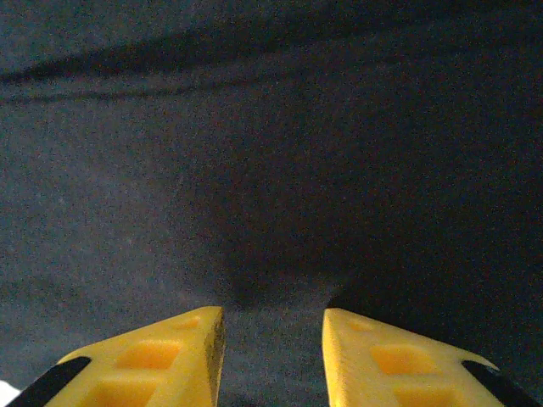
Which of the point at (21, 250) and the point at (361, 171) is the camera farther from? The point at (21, 250) lies farther out.
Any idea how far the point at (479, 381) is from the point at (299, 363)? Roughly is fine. Somewhere around 0.06 metres.
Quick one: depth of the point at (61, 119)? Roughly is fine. Looks like 0.09 metres.
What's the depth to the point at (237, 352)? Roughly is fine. Approximately 0.11 metres.
